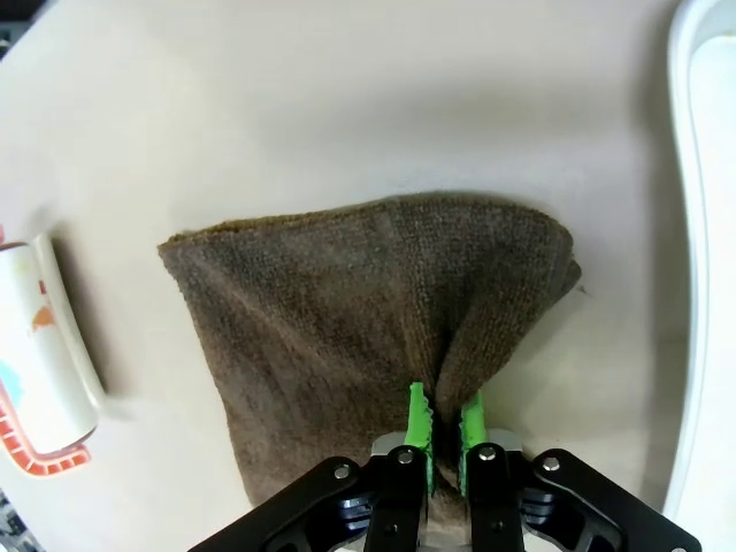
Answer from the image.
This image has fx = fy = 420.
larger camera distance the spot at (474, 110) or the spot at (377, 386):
the spot at (377, 386)
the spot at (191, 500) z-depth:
22.4 cm
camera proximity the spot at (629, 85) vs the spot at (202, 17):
the spot at (629, 85)
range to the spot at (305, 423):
16.8 cm
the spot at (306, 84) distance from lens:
13.8 cm
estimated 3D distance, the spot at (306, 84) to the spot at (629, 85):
11.3 cm
